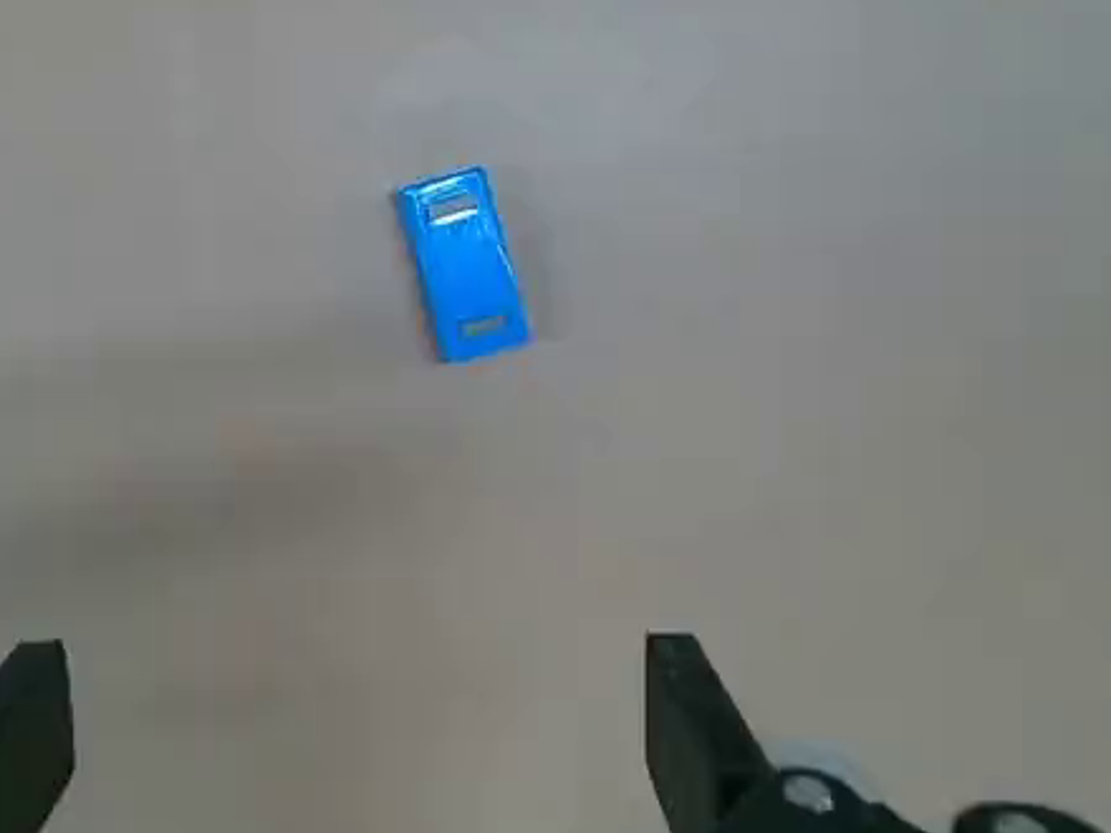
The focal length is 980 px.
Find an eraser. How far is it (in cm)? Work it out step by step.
Pixel: (460, 263)
Opposite edges: (437, 175), (489, 354)
Apparent size = √((489 − 437)² + (354 − 175)²) = 186 px
Real size ≈ 10.9 cm
Distance = focal length × real size ÷ apparent size = 980 × 10.9 ÷ 186 = 57.4 cm
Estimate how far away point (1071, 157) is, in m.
0.600
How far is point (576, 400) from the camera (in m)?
0.610
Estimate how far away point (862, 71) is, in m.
0.594
